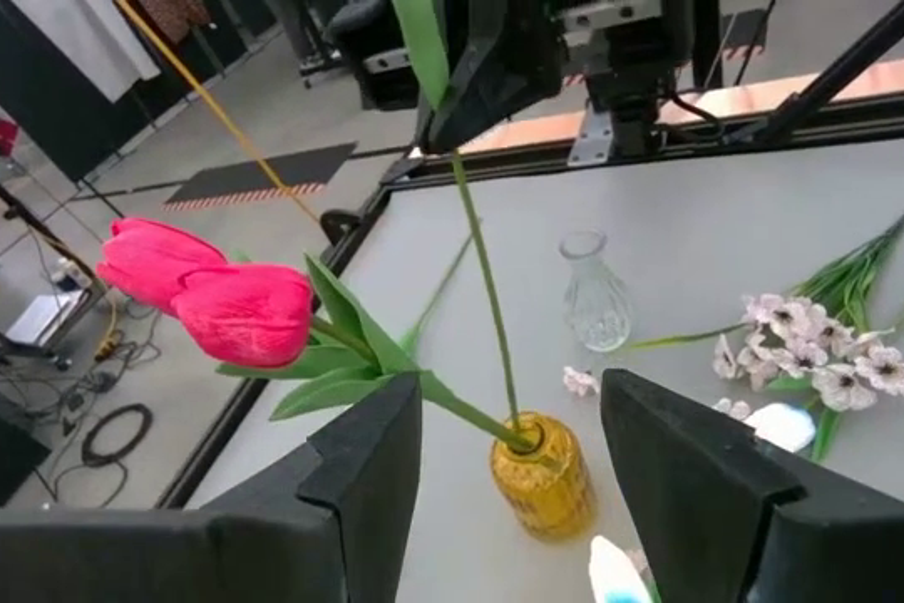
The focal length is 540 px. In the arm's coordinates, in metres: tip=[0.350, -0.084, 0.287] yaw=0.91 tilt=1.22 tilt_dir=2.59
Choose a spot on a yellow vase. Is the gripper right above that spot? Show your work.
Yellow vase: at (541, 476)
Where the gripper would land: below the picture
Offset right in the picture ≈ -0.023 m
Offset up in the picture ≈ 0.115 m
Picture right, in the arm's axes = (cos(yaw), sin(yaw)) = (cos(0.91), sin(0.91)) = (0.614, 0.790)
Picture up, in the arm's axes = (-sin(yaw), cos(yaw)) = (-0.790, 0.614)
Move = offset right · picture right + offset up · picture up = -0.023 · (0.614, 0.790) + 0.115 · (-0.790, 0.614) = (-0.105, 0.052) m
New position = tip + move = (0.350, -0.084) + (-0.105, 0.052) = (0.245, -0.032) m
Length of the move = √((-0.105)² + 0.052²) = 0.117 m
Lined up (within 0.02 m)? 0.117 ≥ 0.02, so no
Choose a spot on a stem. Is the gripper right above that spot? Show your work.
Stem: at (325, 327)
Where the gripper would land: below the picture
Offset right in the picture ≈ -0.090 m
Offset up in the picture ≈ 0.108 m
Picture right, in the arm's axes = (cos(yaw), sin(yaw)) = (cos(0.91), sin(0.91)) = (0.614, 0.790)
Picture up, in the arm's axes = (-sin(yaw), cos(yaw)) = (-0.790, 0.614)
Move = offset right · picture right + offset up · picture up = -0.090 · (0.614, 0.790) + 0.108 · (-0.790, 0.614) = (-0.141, -0.005) m
New position = tip + move = (0.350, -0.084) + (-0.141, -0.005) = (0.209, -0.089) m
Length of the move = √((-0.141)² + (-0.005)²) = 0.141 m
Lined up (within 0.02 m)? 0.141 ≥ 0.02, so no
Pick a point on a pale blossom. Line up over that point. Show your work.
Pale blossom: at (894, 377)
Where the gripper would land: below the picture
Offset right in the picture ≈ 0.205 m
Offset up in the picture ≈ 0.161 m
Picture right, in the arm's axes = (cos(yaw), sin(yaw)) = (cos(0.91), sin(0.91)) = (0.614, 0.790)
Picture up, in the arm's axes = (-sin(yaw), cos(yaw)) = (-0.790, 0.614)
Move = offset right · picture right + offset up · picture up = 0.205 · (0.614, 0.790) + 0.161 · (-0.790, 0.614) = (-0.001, 0.261) m
New position = tip + move = (0.350, -0.084) + (-0.001, 0.261) = (0.349, 0.177) m
Length of the move = √((-0.001)² + 0.261²) = 0.261 m
Lined up already (within 0.02 m)? 0.261 ≥ 0.02, so no
